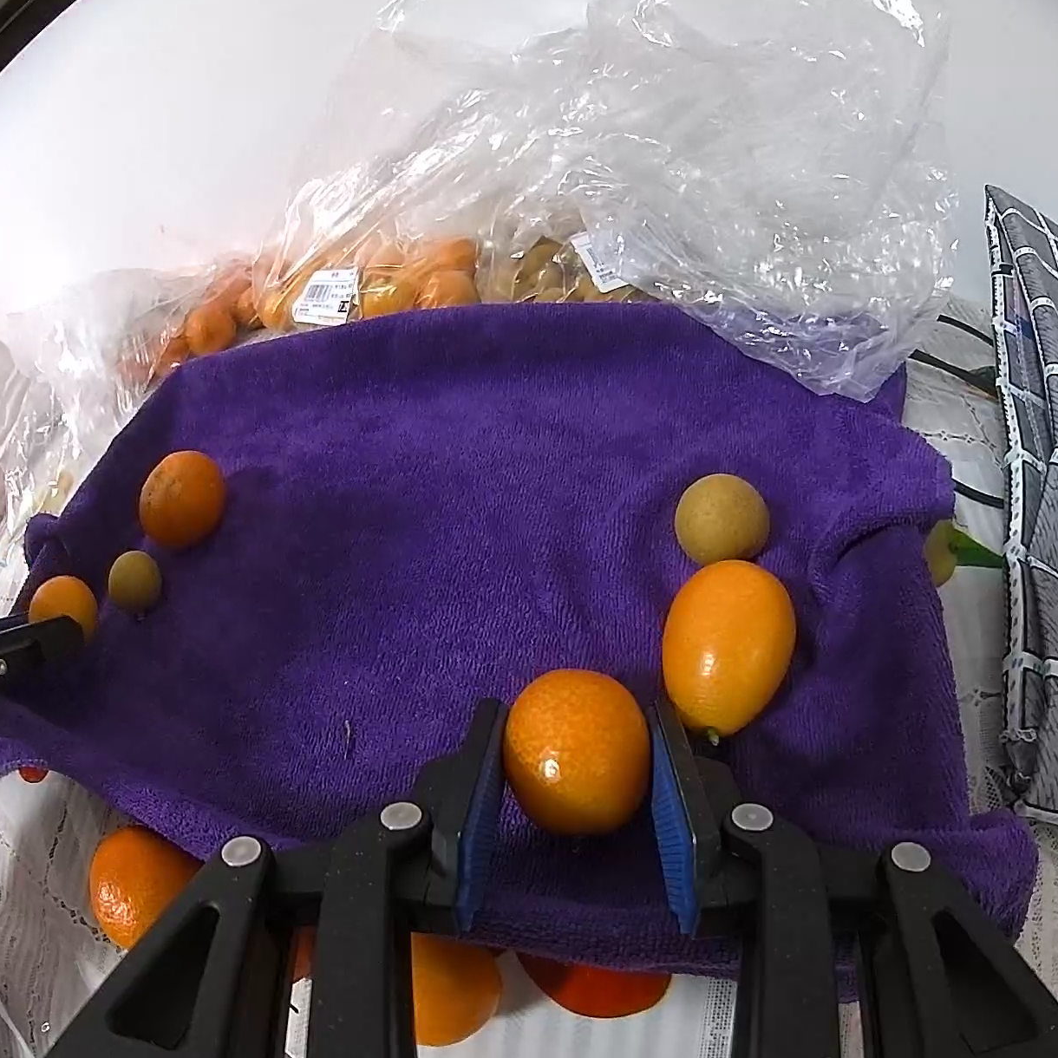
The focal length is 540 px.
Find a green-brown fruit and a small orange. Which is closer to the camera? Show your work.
Green-brown fruit: at (721, 518), depth: about 13.9 cm
Small orange: at (576, 749), depth: about 9.8 cm
Compare the depths: 9.8 < 13.9
Answer: small orange
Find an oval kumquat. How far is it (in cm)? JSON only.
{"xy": [729, 645], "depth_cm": 11.3}
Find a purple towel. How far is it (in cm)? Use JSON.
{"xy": [434, 510], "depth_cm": 17.7}
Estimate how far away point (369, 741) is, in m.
0.132
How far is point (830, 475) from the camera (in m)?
0.148
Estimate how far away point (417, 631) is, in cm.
15.0
